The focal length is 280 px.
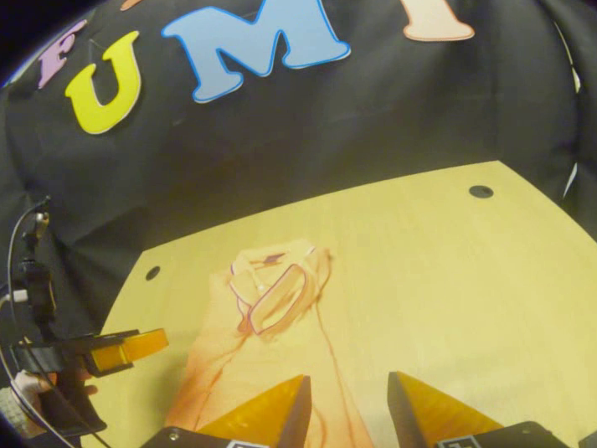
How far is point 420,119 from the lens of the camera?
21.85 inches

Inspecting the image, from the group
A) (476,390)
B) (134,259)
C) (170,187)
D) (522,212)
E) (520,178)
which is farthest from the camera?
(134,259)

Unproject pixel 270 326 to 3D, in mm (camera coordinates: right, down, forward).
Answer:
(-41, 154, 338)

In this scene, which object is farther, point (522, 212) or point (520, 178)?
point (520, 178)

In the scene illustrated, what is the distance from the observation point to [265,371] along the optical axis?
297mm

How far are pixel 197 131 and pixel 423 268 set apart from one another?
608mm

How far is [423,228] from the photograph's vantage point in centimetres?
45.2

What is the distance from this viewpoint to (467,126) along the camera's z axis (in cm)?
53.9

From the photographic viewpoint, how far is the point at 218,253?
24.63 inches

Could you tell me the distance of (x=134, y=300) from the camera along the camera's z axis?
57.7 centimetres

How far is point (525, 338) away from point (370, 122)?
0.575 meters

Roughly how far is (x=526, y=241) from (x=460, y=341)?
238 mm

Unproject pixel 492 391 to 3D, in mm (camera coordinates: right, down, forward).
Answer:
(192, 189, 167)

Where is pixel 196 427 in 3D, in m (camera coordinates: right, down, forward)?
(-0.153, 0.286, 0.236)

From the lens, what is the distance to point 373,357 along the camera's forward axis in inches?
10.63

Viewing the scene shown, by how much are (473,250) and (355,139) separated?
1.308 ft

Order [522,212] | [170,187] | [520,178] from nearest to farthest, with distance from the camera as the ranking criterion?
[522,212] < [520,178] < [170,187]

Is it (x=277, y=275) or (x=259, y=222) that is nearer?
(x=277, y=275)

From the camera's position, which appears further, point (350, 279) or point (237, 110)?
point (237, 110)

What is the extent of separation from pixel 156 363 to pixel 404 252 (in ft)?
1.612

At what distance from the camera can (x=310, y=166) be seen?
0.653 meters

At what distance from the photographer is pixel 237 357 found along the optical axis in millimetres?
332

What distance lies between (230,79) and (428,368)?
71.2cm
